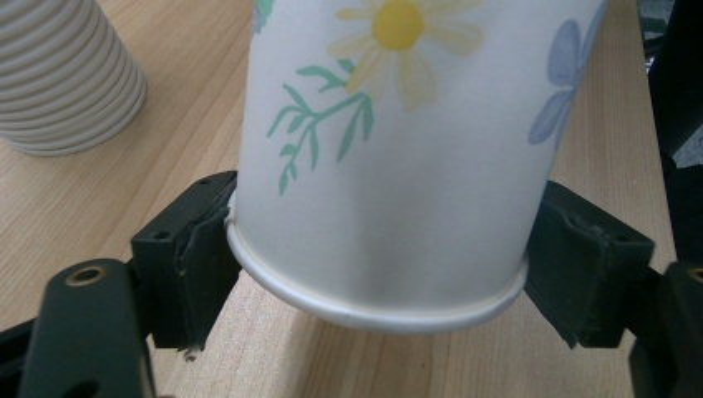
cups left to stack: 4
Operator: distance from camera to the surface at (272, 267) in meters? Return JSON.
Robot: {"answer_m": 0.070}
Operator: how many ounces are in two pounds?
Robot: there are 32 ounces in two pounds.
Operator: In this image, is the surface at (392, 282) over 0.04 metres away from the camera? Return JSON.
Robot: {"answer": true}
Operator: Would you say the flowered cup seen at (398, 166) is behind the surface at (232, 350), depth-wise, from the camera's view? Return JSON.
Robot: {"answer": false}
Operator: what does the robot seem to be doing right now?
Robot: it seems to be picking up or moving a cup, maybe to stack it.
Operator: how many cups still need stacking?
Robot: there are 4 cups left to stack.
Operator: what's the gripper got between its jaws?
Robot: an upside-down paper cup
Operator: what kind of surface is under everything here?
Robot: it's a light wood-grain tabletop.
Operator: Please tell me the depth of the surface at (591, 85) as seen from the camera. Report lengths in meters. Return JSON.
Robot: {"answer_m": 0.194}
